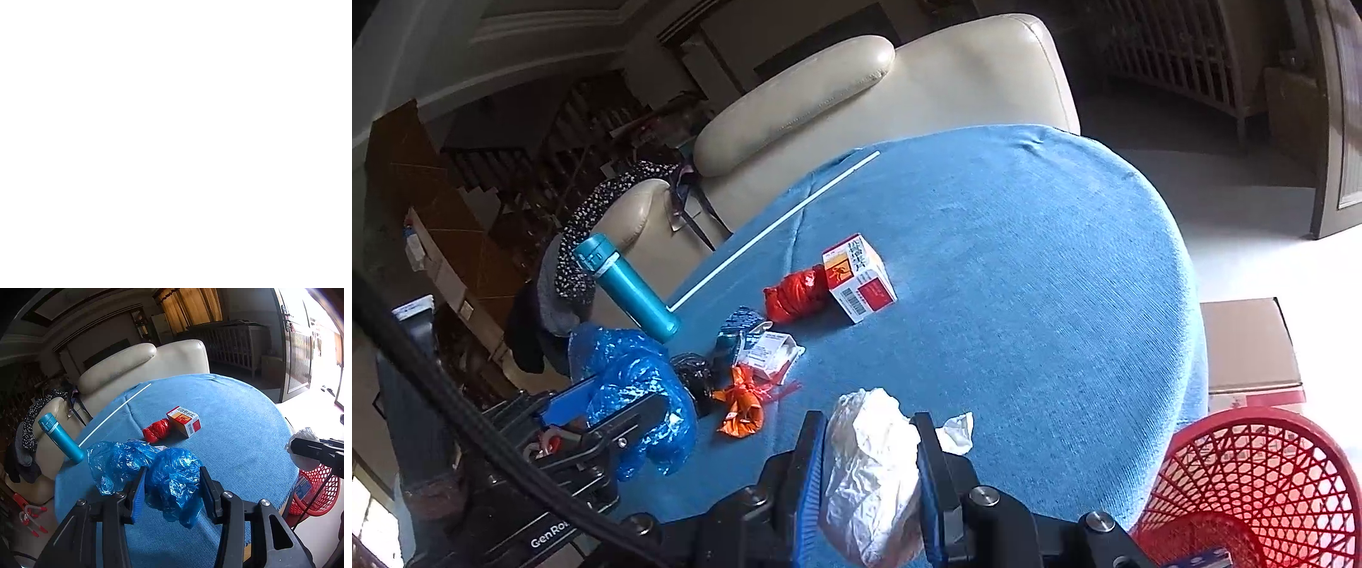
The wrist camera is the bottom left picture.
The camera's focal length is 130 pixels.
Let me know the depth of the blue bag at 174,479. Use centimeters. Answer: Approximately 9.6 centimeters.
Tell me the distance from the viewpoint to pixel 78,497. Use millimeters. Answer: The camera is 290 millimeters from pixel 78,497.
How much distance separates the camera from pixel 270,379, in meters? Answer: Roughly 1.391 meters from the viewpoint.
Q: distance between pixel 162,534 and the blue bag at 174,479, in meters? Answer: Somewhere around 0.168 meters.
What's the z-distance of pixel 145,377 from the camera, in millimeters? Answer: Maybe 743 millimeters.
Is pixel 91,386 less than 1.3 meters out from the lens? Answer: Yes
